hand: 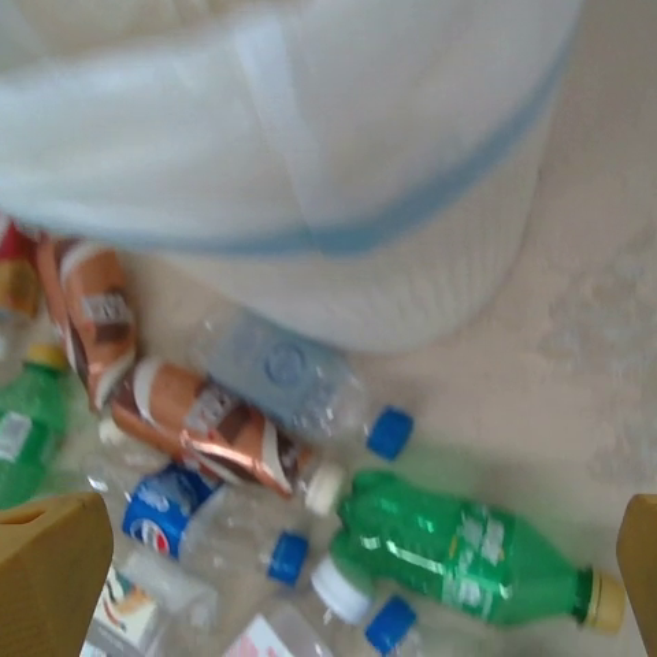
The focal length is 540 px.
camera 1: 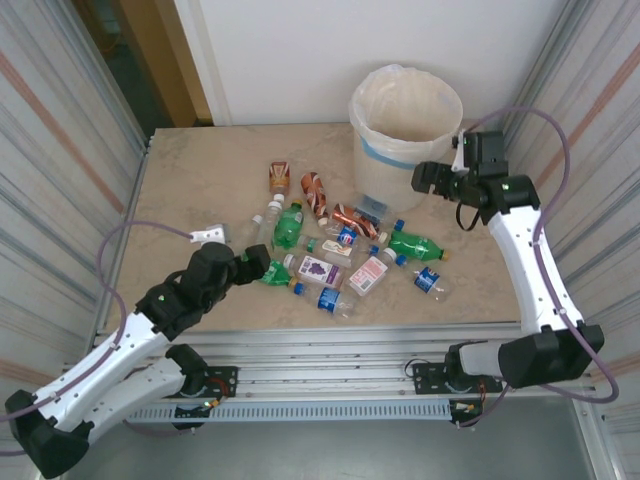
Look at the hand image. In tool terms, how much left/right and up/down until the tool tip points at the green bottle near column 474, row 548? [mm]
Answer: Right: 58 millimeters, down: 161 millimeters
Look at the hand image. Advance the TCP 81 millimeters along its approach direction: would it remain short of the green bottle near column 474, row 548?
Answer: Yes
